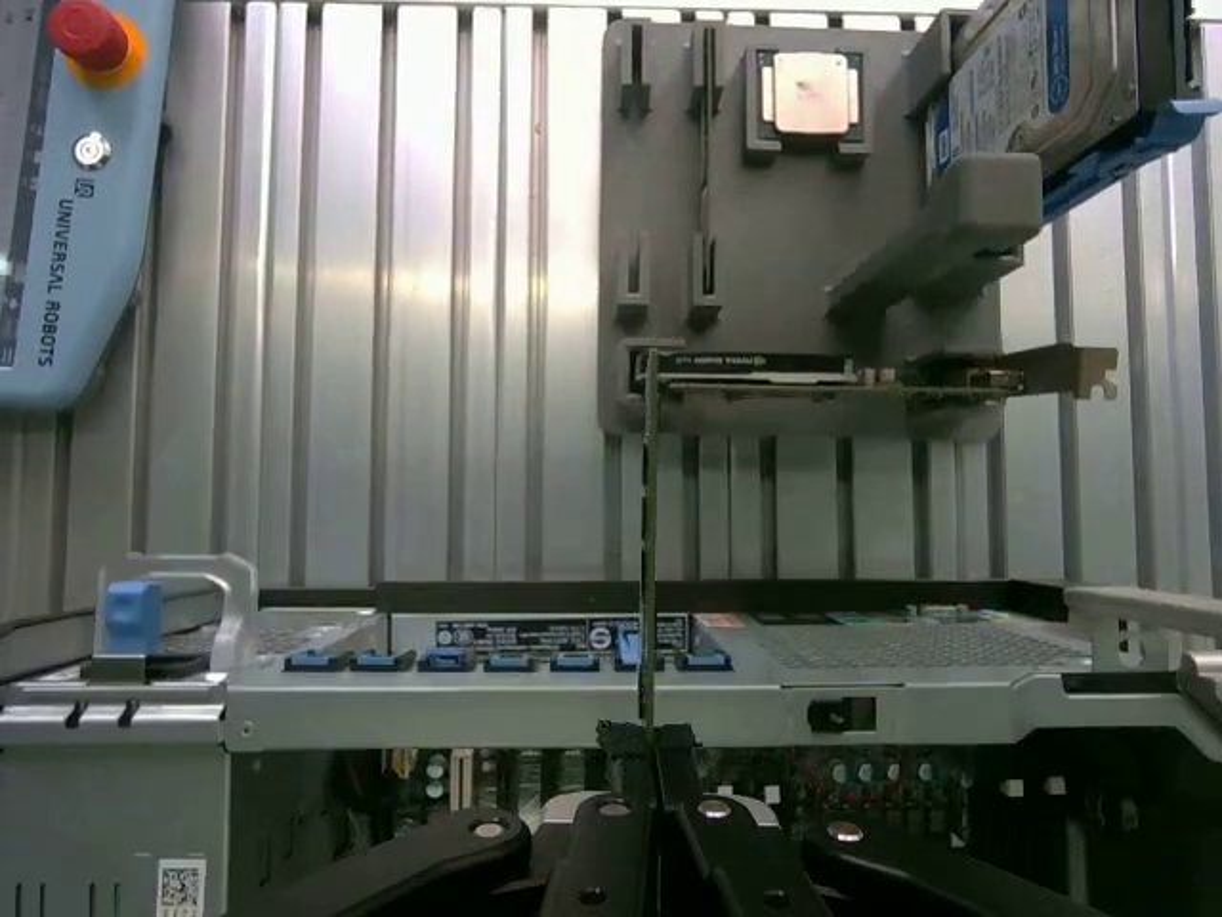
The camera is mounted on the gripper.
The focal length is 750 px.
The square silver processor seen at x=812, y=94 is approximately five centimetres in width.
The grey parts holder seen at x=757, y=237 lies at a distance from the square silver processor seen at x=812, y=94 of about eight centimetres.
